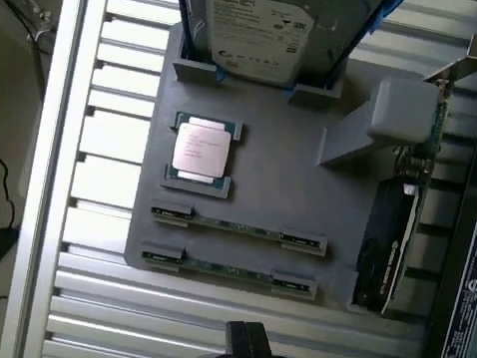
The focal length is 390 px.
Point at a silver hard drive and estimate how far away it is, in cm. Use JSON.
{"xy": [260, 28], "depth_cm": 23.2}
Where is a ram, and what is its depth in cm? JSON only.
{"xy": [230, 268], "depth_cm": 32.4}
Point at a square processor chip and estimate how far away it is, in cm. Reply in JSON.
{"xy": [202, 152], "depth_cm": 31.4}
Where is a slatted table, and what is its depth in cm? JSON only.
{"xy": [111, 327], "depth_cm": 34.8}
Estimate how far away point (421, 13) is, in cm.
32.7
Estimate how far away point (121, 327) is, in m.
0.347
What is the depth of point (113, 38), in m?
0.333
